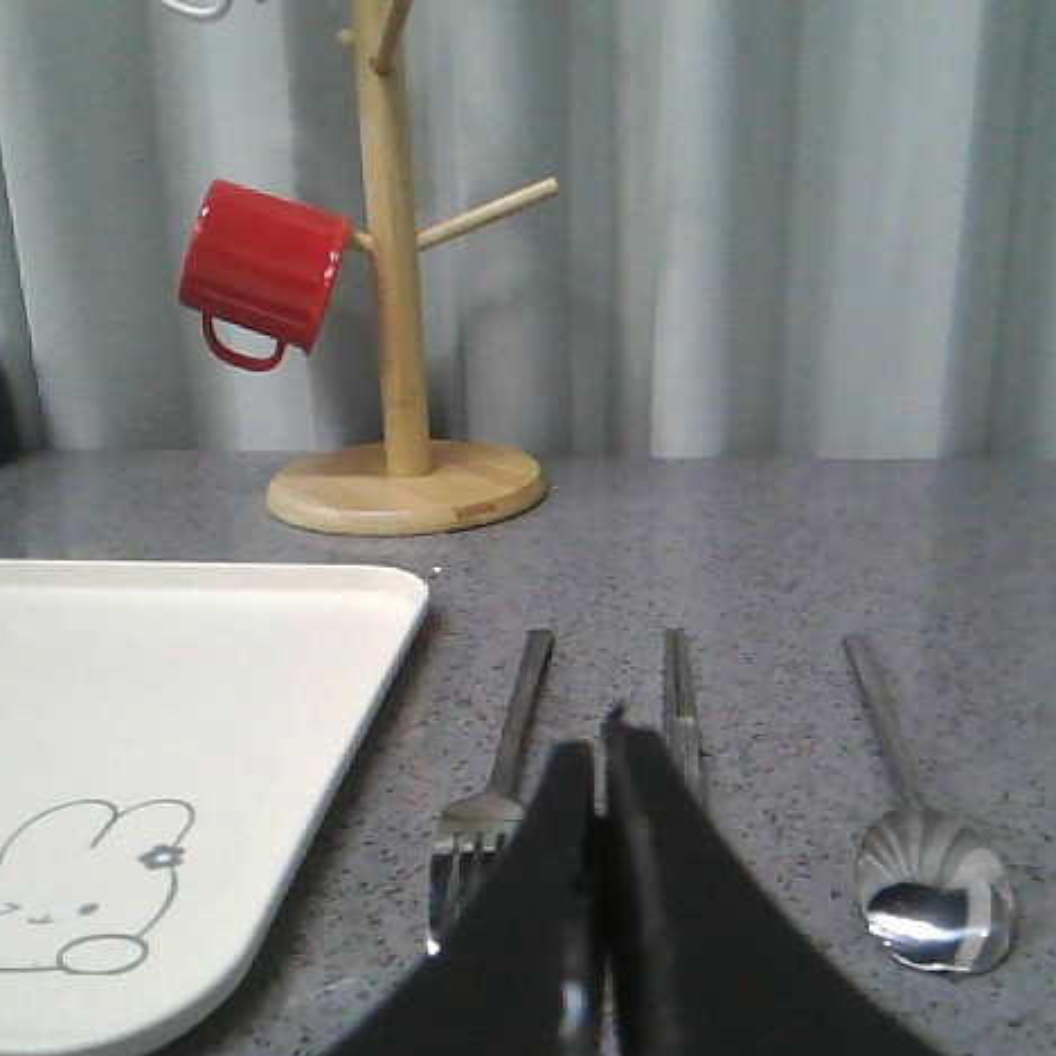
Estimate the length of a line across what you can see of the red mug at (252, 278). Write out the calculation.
Physical span ≈ 6.6 cm
Opposite edges: (189, 257), (327, 304)
Span in pixels = √((327 - 189)² + (304 - 257)²) = 146 px
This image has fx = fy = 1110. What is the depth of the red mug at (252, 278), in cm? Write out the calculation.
Distance from the camera = focal length × physical span / span in pixels = 1110 × 6.6 / 146 = 50.2 cm
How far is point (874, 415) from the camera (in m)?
0.67
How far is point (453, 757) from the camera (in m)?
0.35
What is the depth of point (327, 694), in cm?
38.7
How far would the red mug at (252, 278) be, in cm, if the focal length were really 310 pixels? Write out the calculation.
Distance from the camera = focal length × physical span / span in pixels = 310 × 6.6 / 146 = 14.0 cm
